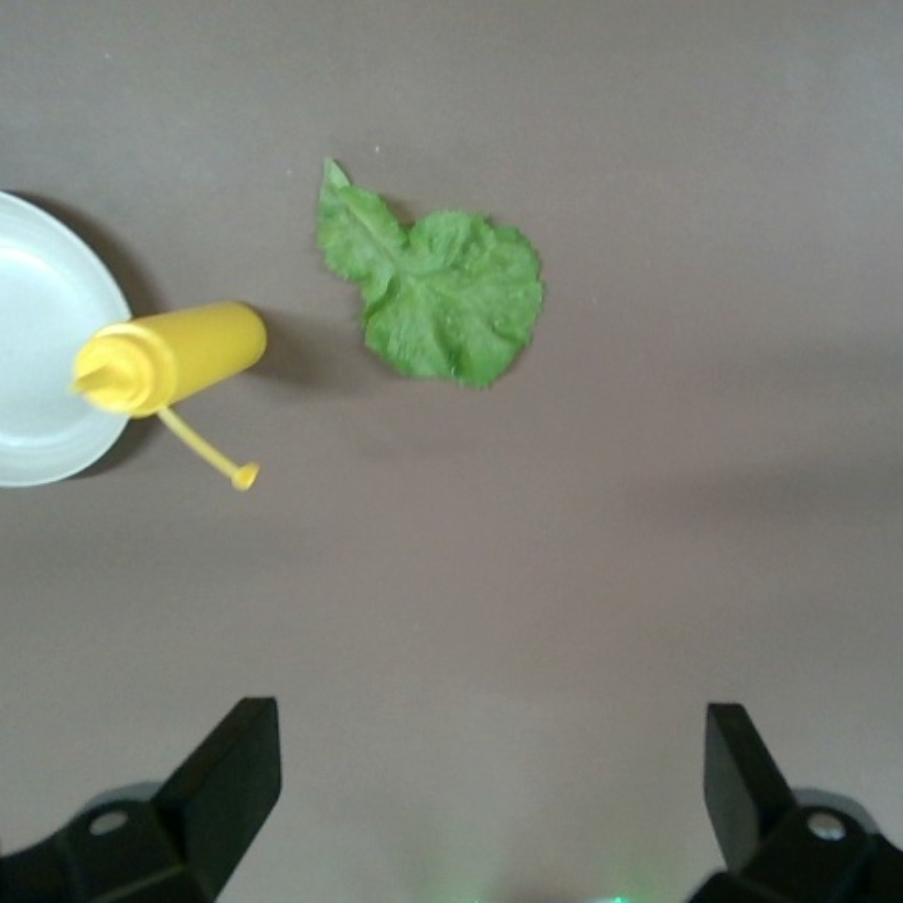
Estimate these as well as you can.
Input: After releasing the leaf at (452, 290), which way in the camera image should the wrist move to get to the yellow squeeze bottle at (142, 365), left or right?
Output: left
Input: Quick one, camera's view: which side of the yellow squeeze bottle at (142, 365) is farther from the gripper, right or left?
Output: left
